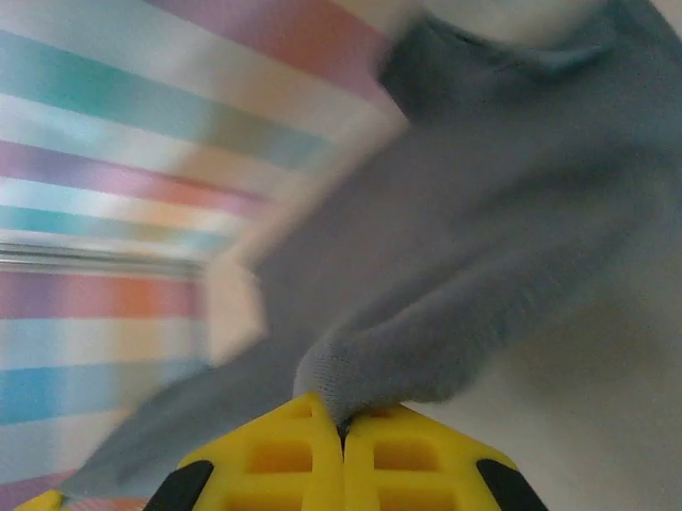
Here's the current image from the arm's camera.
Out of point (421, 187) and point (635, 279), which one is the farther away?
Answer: point (421, 187)
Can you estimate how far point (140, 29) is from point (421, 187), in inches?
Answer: 12.0 inches
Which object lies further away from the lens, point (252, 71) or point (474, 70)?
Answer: point (252, 71)
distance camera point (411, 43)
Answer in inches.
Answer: 16.8 inches
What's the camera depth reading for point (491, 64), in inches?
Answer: 15.0 inches
